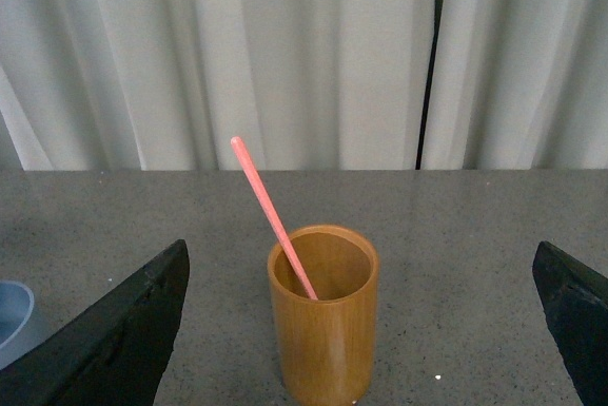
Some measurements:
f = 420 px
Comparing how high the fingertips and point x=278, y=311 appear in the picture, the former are higher.
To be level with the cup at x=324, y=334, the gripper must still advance 4.5 inches.
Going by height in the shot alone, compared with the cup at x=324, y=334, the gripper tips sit higher.
